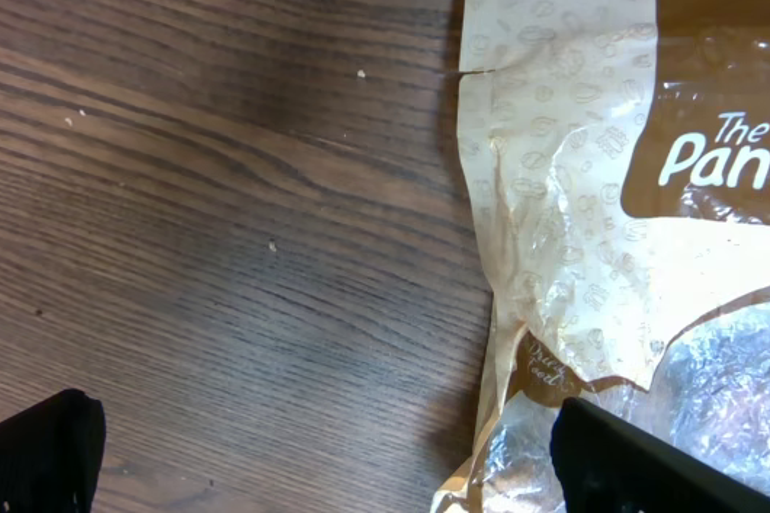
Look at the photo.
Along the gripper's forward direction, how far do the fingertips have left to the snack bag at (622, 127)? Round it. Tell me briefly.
About 4 cm, forward only.
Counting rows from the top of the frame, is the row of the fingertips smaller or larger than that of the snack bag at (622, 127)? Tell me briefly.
The row number is larger for the fingertips.
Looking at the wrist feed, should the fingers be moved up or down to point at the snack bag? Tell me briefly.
Go up to aim at the snack bag.
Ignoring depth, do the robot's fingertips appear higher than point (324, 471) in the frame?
Yes.
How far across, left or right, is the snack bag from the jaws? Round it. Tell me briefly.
7 cm to the right, more or less.
